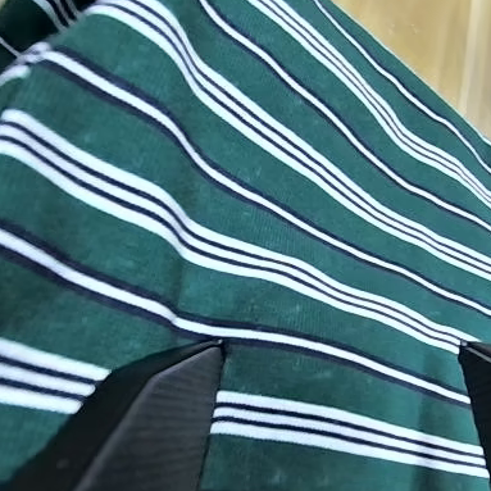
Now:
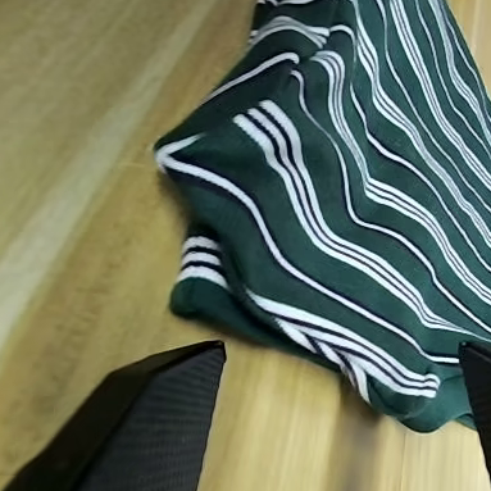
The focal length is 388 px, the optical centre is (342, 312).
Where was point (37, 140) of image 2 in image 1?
out of view
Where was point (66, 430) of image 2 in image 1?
on the gripper
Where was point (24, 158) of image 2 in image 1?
out of view
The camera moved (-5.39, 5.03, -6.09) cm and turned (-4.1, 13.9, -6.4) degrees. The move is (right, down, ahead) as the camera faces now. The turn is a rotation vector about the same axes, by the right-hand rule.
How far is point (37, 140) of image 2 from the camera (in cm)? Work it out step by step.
Match in image 1: out of view, so can't triangulate
Depth ≈ 8.3 cm
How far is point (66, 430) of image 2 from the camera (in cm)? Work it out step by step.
Match in image 1: it moves with the camera, so can't triangulate
Depth ≈ 5.9 cm
